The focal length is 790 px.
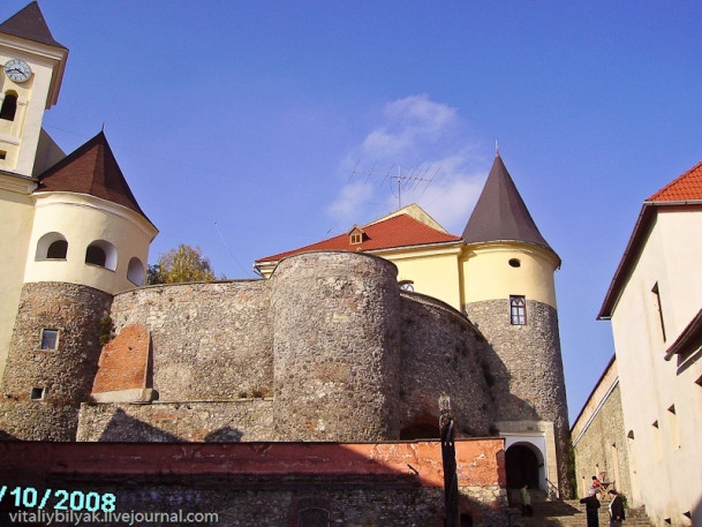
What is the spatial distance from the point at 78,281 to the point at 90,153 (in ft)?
19.2

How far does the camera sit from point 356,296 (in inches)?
891

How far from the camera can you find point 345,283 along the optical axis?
22.7 metres

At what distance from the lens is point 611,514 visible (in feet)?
52.0

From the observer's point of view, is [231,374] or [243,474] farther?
[231,374]

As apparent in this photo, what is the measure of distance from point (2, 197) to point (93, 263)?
376cm

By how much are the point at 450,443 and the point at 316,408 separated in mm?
7983

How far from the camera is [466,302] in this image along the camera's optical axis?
1173 inches

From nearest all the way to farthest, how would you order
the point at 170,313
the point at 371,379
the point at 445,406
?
the point at 445,406
the point at 371,379
the point at 170,313

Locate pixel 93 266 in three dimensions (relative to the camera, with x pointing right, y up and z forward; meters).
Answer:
(-8.74, -0.12, 26.73)

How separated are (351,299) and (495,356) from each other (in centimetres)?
821

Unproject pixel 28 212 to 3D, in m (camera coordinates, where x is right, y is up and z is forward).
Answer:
(-11.22, 1.76, 27.32)

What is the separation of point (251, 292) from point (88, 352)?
576 cm

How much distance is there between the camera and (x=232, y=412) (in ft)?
74.6

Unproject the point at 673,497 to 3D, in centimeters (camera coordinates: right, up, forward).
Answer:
(701, -508, 1706)

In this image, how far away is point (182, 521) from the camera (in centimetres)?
1738

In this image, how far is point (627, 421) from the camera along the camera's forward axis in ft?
70.5

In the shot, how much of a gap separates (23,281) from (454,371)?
14586 millimetres

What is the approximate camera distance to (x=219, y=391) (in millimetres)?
24003

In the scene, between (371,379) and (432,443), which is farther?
(371,379)

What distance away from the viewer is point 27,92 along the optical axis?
2932cm

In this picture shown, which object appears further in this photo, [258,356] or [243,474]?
[258,356]

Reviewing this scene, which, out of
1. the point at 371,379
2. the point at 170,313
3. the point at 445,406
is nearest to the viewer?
the point at 445,406
